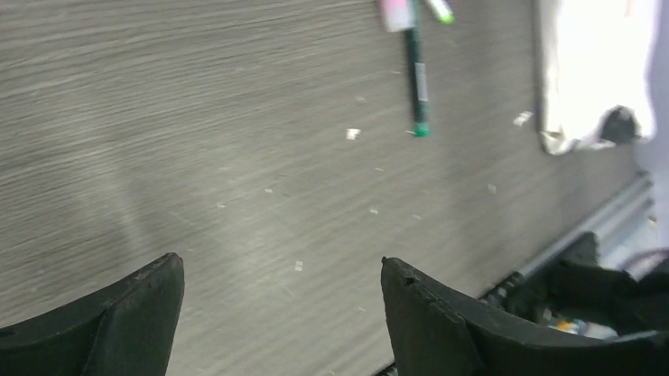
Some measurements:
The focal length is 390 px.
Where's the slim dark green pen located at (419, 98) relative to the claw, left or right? right
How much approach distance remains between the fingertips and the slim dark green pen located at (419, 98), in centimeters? 19.6 centimeters
